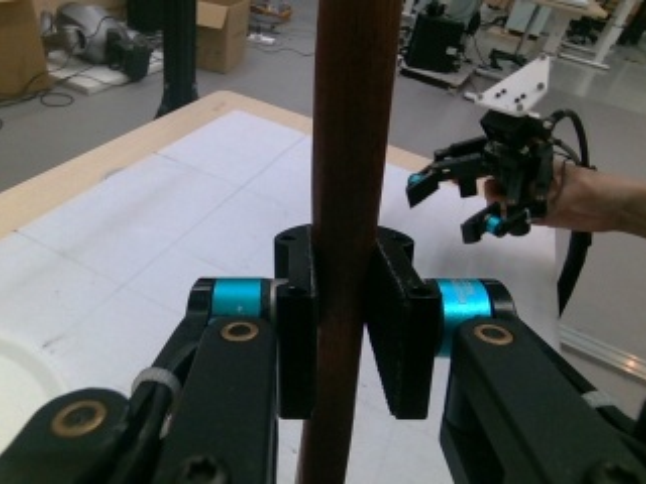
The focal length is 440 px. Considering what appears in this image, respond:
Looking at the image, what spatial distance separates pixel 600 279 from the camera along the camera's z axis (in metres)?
1.709

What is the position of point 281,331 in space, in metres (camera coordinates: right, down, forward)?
(-0.008, 0.016, 0.079)

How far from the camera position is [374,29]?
0.239 ft

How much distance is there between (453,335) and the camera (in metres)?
0.080

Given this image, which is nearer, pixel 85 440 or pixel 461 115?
pixel 85 440

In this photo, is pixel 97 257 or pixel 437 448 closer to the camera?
pixel 437 448

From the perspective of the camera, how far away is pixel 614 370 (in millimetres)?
1354

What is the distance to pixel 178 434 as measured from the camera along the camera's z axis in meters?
0.049

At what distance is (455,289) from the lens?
8.3cm

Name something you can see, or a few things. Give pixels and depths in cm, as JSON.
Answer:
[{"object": "handle", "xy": [356, 122], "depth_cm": 7.9}]

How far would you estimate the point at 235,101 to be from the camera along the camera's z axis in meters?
0.772

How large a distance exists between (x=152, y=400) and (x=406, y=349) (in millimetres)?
44

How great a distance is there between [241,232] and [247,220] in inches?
0.92

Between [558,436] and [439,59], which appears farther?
[439,59]

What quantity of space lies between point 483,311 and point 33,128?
2093 millimetres

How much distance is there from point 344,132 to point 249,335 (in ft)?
0.131

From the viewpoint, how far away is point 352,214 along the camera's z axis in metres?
0.087

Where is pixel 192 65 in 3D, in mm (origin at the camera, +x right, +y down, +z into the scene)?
(-432, -585, 1424)
